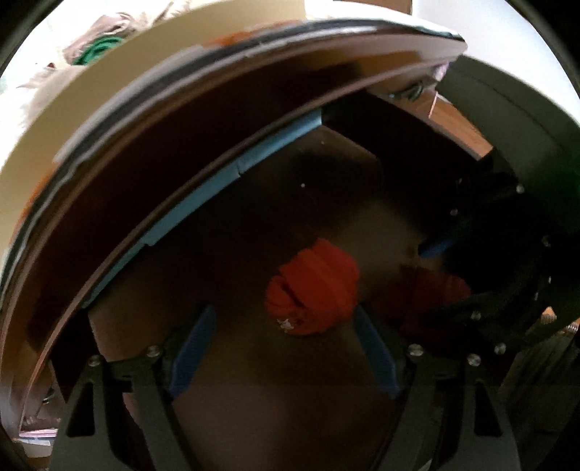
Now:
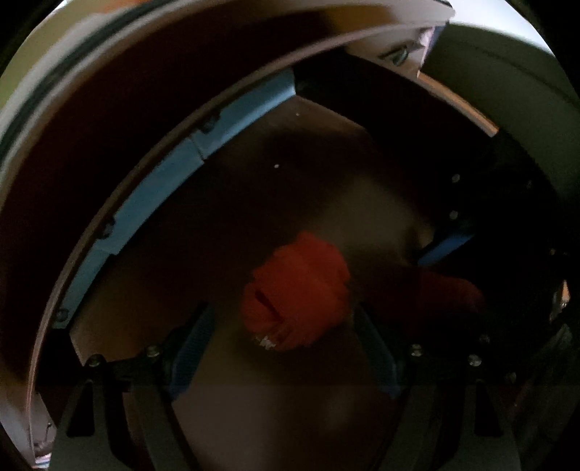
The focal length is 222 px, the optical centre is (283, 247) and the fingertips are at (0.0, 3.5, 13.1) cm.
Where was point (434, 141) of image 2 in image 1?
[434, 170]
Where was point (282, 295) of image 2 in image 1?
[305, 284]
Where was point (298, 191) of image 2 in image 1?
[319, 207]
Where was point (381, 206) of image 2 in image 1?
[388, 223]
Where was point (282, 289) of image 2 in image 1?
[305, 280]
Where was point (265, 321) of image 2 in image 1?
[287, 307]
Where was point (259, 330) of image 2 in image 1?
[282, 314]
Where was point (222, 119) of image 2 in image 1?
[260, 141]
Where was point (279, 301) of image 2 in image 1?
[303, 289]
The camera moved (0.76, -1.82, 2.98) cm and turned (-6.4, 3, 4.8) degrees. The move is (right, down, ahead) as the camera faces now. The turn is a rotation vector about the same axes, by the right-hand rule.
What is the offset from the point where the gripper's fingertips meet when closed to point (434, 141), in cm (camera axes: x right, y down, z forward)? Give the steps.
Match in image 1: (434, 170)
Lens distortion: large, but it mostly cancels out here
Without the rotation = (434, 170) rotated by (6.4, -3, -4.8) degrees = (416, 132)
Disparity in x = 416 - 434 = -18 px
Pixels from centre = 416 - 283 = 133 px
Depth = (focal length · move right - pixels from centre · move ahead) / disparity = (222 · 0.76 - 133 · 2.98) / (-18) = (168.72 - 396.34) / (-18) = -227.62 / (-18) = 12.6 cm
Right of the camera ≈ 11.5 cm
Down from the camera ≈ -8.1 cm
From the fingertips = (right, down, depth) - fingertips = (11.5, -8.1, 12.6) - (0.0, 3.5, 13.1) = (11.5, -11.6, -0.5) cm
Between the fingers? no
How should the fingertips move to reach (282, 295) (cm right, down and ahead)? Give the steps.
Match in image 1: (305, 284)
Lens distortion: small
Without the rotation = (305, 284) rotated by (6.4, -3, -4.8) degrees = (295, 257)
Disparity in y = 257 - 295 = -38 px
Pixels from centre = 257 - 247 = 10 px
Depth = (focal length · move down - pixels from centre · move ahead) / disparity = (222 · (-1.82) - 10 · 2.98) / (-38) = (-404.04 - 29.8) / (-38) = -433.84 / (-38) = 11.4 cm
Right of the camera = (x - centre x) · depth / focal length = (282 - 283) · 11.4 / 222 = -0.1 cm
Down from the camera = (y - centre y) · depth / focal length = (295 - 247) · 11.4 / 222 = 2.5 cm
From the fingertips = (right, down, depth) - fingertips = (-0.1, 2.5, 11.4) - (0.0, 3.5, 13.1) = (-0.1, -1.0, -1.7) cm
Between the fingers? maybe
